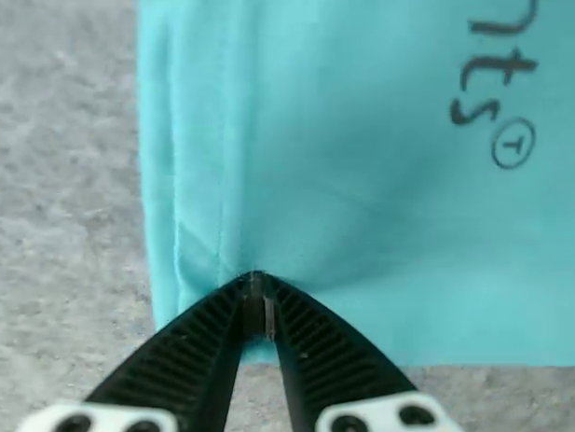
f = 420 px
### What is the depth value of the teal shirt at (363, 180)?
I'd estimate 4.4in.

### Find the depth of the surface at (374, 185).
Looks like 4.4in.

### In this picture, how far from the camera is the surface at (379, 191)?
That's 4.5in.

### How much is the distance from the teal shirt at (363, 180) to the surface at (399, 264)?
roughly 1.2in

